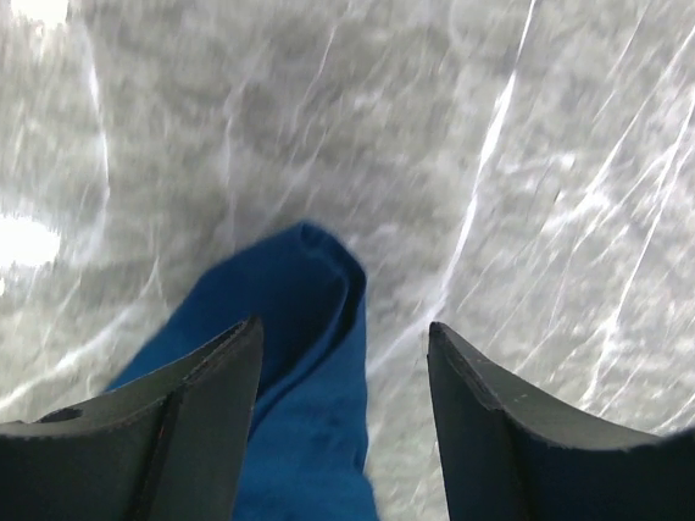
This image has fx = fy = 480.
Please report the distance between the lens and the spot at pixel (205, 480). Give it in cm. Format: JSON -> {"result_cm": 9.8}
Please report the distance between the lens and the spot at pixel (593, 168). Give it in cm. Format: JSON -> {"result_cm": 19.3}
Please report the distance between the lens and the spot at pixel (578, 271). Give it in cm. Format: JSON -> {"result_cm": 21.5}
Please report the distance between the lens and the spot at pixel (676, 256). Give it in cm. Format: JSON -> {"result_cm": 23.7}
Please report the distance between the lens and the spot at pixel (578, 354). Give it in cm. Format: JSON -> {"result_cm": 23.9}
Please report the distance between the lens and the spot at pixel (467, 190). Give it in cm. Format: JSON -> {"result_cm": 17.6}
